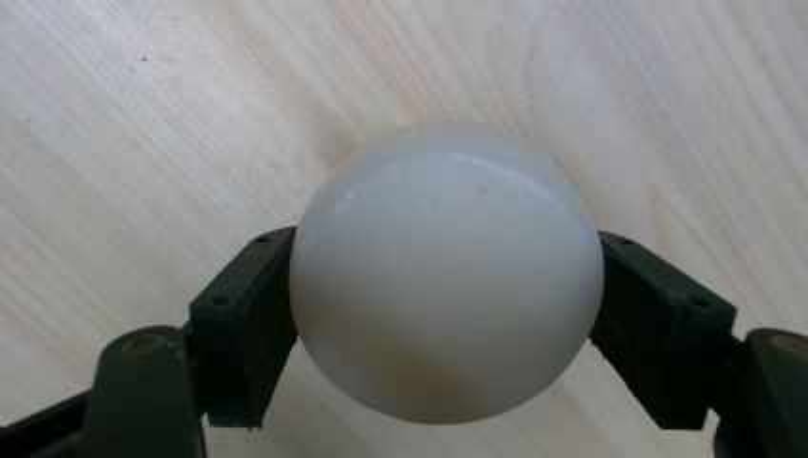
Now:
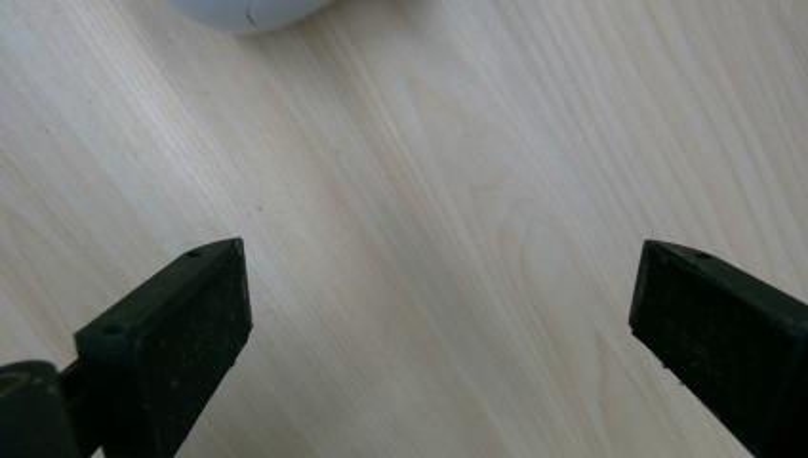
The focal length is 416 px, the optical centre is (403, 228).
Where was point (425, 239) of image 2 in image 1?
[382, 72]
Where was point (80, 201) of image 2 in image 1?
out of view
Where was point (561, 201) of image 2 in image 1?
out of view
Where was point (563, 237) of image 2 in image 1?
[588, 43]
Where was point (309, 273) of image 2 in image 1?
[231, 144]
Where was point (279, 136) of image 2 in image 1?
out of view
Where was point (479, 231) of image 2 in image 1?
[458, 50]
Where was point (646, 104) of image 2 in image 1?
out of view
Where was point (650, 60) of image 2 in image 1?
out of view
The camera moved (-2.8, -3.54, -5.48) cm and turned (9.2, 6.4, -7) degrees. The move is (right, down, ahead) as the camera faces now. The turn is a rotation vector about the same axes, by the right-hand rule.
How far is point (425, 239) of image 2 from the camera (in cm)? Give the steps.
In image 1: (382, 72)
Lens distortion: small
Without the rotation = (382, 72) rotated by (-9.2, -6.4, 7) degrees = (352, 139)
Parallax in y = 139 - 239 = -100 px
Pixels from centre = 139 - 228 = -89 px
Depth = (focal length · move down - pixels from centre · move ahead) / parallax = (416 · (-3.54) - (-89) · (-5.48)) / (-100) = (-1472.64 - 487.72) / (-100) = -1960.36 / (-100) = 19.6 cm
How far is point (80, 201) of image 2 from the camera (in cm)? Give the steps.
In image 1: out of view, so can't triangulate
Depth ≈ 17.8 cm
